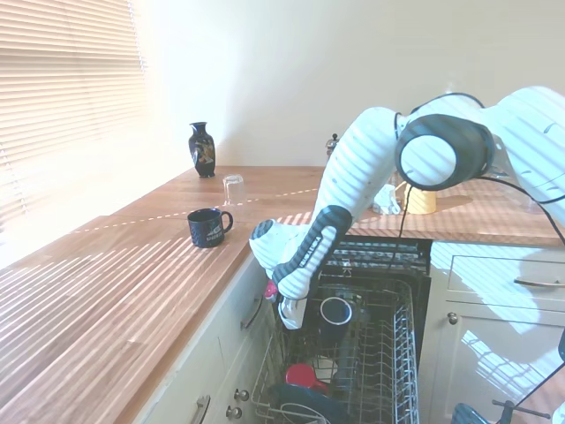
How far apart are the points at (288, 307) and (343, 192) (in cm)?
34.9
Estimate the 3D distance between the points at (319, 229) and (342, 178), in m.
0.10
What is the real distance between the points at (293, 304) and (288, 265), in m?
0.19
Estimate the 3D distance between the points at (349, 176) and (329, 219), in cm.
8.6
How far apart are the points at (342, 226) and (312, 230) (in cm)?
5.9
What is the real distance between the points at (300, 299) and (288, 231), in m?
0.21
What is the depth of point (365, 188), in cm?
63.6
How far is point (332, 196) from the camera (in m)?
0.65
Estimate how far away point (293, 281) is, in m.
0.72
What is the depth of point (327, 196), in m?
0.65
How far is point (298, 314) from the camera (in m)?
0.88
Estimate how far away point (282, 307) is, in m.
0.84
